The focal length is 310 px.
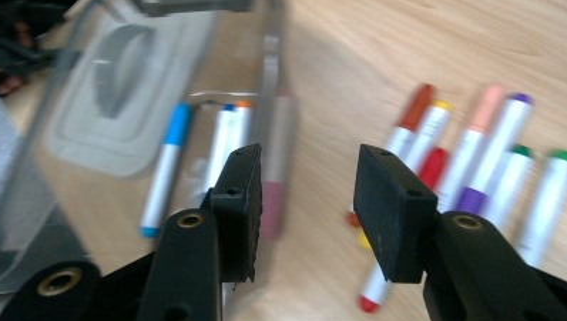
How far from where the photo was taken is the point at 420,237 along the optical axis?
7.5cm

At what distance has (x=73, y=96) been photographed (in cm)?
37.8

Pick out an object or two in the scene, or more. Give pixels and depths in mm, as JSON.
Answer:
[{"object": "blue-capped marker", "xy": [163, 173], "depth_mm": 300}]

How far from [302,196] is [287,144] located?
1.88 inches

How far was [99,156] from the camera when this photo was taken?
1.110ft

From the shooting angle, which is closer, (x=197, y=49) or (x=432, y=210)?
(x=432, y=210)

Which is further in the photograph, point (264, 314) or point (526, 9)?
point (526, 9)

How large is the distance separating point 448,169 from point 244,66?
0.22m

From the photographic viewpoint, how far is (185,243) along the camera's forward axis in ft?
0.21

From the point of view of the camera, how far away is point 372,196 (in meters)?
0.09

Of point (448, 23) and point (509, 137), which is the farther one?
point (448, 23)

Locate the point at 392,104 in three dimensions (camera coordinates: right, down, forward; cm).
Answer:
(9.8, -5.0, 27.8)

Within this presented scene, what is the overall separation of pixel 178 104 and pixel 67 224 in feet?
0.59

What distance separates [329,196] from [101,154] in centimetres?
25.3

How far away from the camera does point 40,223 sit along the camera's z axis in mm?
341

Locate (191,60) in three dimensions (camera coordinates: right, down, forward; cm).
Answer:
(-10.3, -11.2, 34.5)

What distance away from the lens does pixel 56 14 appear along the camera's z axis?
16.57 inches

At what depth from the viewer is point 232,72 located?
1.093ft
